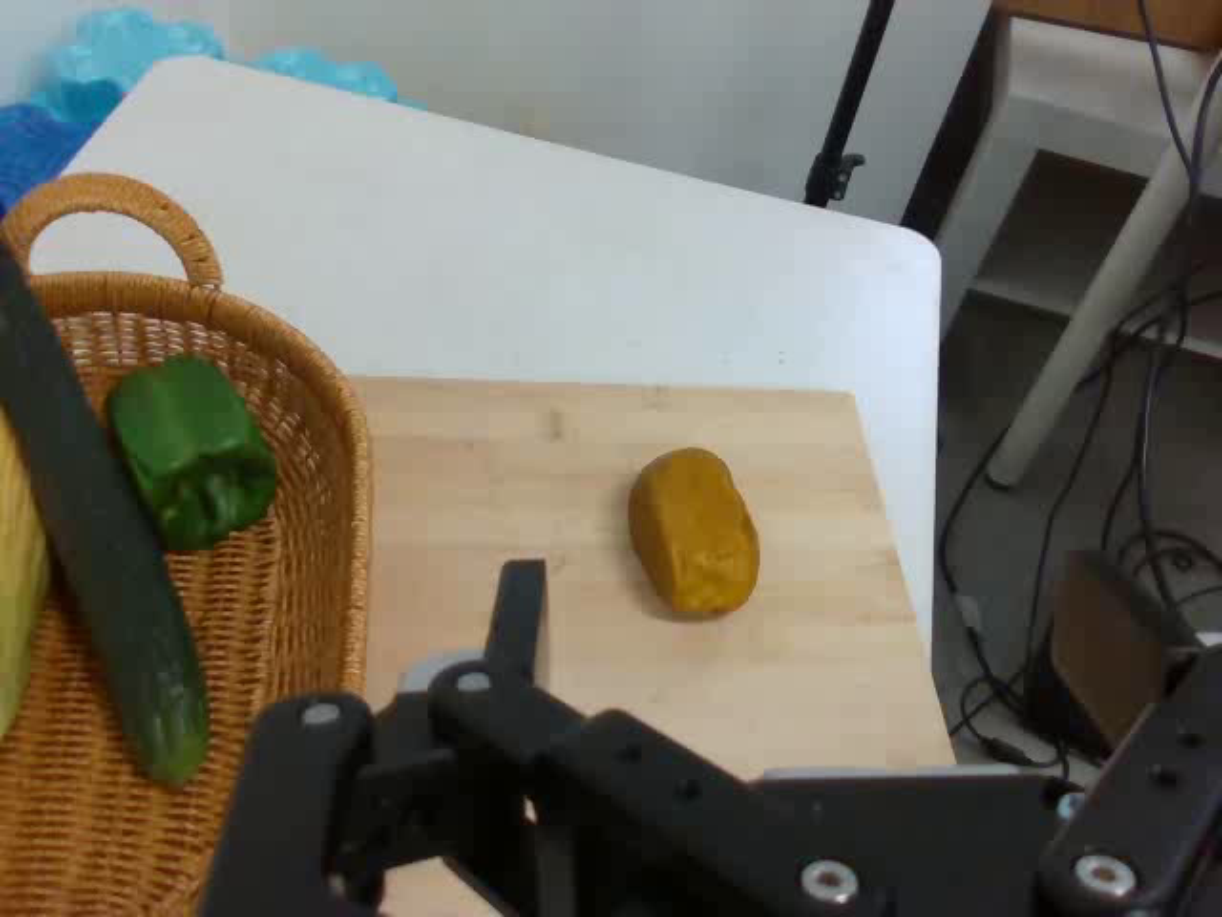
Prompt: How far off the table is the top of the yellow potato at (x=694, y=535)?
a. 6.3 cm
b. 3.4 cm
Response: a.

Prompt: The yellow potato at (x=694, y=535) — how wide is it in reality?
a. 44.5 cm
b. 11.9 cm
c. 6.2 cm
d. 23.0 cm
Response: c.

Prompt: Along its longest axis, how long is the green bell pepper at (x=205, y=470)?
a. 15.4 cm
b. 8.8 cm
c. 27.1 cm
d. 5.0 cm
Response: b.

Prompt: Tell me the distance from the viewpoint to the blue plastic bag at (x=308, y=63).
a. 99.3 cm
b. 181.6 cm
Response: a.

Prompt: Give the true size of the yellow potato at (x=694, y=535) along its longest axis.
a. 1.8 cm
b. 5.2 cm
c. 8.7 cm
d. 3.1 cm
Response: c.

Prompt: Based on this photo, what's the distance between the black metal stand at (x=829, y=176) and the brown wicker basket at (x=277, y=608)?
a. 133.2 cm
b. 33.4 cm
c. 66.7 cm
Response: c.

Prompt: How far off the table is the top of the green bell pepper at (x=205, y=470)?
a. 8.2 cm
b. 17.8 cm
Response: a.

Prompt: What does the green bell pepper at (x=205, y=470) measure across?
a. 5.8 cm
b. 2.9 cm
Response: a.

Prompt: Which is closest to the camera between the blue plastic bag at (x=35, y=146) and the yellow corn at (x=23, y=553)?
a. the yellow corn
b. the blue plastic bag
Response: a.

